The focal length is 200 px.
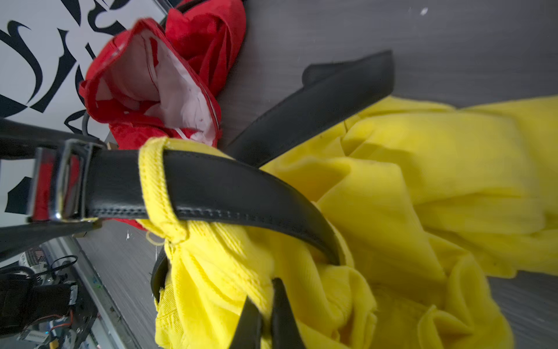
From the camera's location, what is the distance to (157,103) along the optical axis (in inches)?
15.72

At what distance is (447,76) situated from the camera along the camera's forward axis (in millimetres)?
227

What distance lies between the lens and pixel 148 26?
0.883 ft

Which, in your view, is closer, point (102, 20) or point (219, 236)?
point (219, 236)

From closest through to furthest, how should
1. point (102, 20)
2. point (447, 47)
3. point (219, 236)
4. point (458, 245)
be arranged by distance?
point (219, 236), point (458, 245), point (447, 47), point (102, 20)

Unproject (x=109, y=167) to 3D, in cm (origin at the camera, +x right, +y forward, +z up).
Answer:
(-7.8, 9.5, 0.4)

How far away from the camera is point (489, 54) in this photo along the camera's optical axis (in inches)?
8.45

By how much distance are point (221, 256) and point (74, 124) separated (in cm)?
77.3

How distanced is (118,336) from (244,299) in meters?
0.431

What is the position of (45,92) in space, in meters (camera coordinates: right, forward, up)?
(-0.599, 0.522, 0.208)

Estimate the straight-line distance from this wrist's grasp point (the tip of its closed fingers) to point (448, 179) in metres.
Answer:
0.174

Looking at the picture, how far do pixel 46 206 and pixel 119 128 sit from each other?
42.0cm

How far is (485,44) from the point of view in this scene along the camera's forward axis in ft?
0.719

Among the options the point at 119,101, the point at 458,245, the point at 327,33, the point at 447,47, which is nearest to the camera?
the point at 458,245

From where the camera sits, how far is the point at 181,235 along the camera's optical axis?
0.081 metres

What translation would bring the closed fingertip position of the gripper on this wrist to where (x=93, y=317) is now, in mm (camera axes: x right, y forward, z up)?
(-343, 285, -207)

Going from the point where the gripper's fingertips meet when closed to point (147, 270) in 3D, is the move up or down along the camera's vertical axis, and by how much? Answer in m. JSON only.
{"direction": "down", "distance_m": 0.112}

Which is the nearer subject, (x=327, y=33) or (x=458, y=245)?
(x=458, y=245)

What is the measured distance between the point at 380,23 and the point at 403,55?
0.227 ft

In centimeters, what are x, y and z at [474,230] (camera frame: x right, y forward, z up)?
(17.2, 16.3, -4.3)

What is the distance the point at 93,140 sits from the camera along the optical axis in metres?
0.109

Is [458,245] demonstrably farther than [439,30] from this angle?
No

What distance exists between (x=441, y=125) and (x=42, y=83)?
2.780 ft

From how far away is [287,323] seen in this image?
0.066 m

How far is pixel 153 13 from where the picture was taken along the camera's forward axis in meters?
0.655

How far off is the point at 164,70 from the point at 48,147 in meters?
0.316

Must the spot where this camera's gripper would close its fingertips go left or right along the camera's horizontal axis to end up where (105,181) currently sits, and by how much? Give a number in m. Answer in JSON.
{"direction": "left", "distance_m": 0.078}
